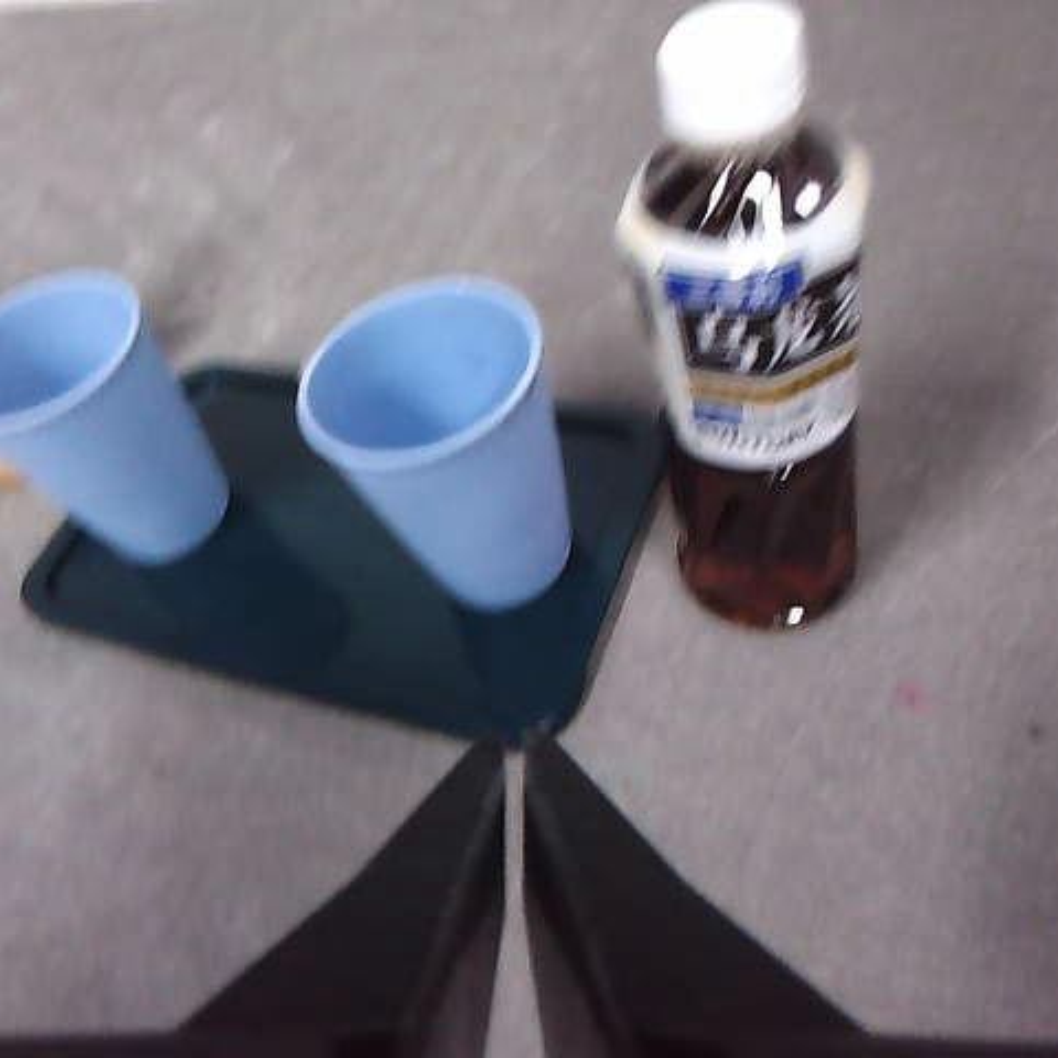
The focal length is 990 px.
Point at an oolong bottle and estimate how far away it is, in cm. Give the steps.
Pixel: (754, 331)
Edges: (643, 309), (861, 318)
Apparent size = √((861 - 643)² + (318 - 309)²) = 218 px
Real size ≈ 5.6 cm
Distance from the camera = focal length · real size / apparent size = 990 · 5.6 / 218 = 25.4 cm
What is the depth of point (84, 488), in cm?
39.3
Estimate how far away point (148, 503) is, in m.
0.412
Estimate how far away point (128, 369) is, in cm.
36.8
